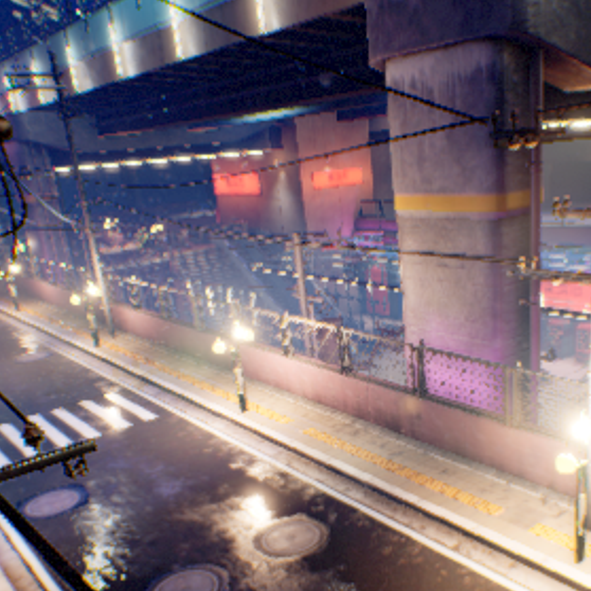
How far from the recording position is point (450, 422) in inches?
534

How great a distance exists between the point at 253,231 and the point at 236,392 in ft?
117

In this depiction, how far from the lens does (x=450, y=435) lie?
13.6 m

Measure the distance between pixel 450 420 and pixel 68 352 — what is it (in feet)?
57.9

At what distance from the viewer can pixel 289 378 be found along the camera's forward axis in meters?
18.5

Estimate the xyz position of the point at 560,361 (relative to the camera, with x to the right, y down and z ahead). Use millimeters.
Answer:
(14925, 3793, 36629)

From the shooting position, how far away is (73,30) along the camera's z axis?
1237 inches

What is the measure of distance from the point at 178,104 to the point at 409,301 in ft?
65.5

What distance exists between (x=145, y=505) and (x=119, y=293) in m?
24.3

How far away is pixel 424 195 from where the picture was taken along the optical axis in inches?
600

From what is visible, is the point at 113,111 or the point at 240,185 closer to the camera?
the point at 113,111

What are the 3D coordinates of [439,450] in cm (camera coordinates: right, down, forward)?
(309, 334, 1389)

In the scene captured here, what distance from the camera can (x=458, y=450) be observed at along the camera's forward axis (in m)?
13.5

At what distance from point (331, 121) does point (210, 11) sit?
91.4ft

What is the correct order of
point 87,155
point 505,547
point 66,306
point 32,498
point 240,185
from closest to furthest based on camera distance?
point 505,547, point 32,498, point 66,306, point 87,155, point 240,185

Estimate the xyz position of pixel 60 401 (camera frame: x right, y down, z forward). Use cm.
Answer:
(-699, 335, 2098)

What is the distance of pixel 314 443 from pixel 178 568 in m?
4.76

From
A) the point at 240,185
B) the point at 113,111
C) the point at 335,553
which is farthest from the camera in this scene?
the point at 240,185

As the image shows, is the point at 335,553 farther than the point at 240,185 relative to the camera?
No

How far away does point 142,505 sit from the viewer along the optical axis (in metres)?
13.7

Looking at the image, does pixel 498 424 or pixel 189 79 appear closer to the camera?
pixel 498 424

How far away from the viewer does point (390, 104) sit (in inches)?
616

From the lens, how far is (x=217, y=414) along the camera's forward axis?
18.0 meters
